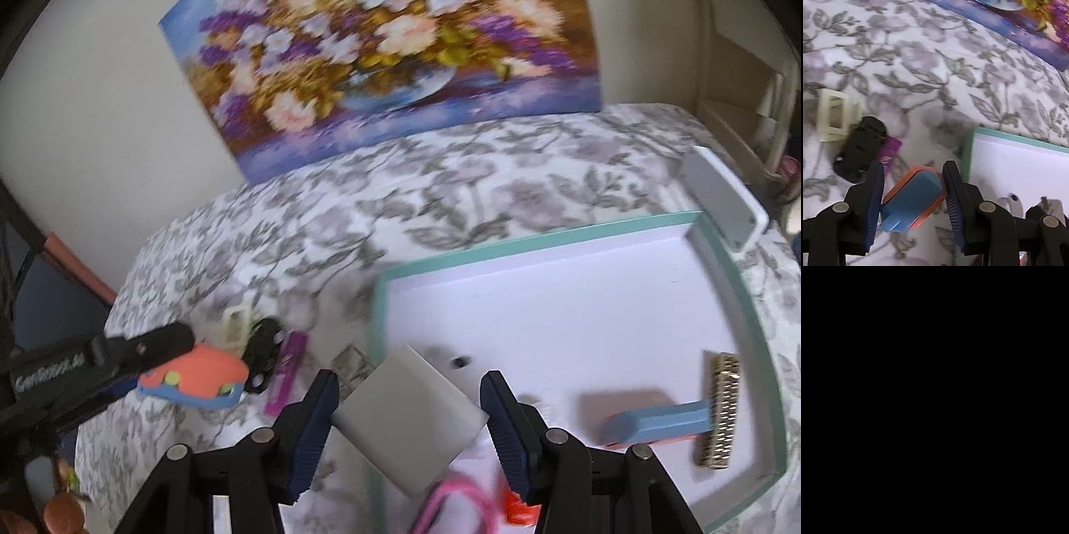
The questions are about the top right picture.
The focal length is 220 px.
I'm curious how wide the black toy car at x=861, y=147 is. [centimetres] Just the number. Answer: 3.7
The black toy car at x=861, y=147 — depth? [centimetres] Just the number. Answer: 21.4
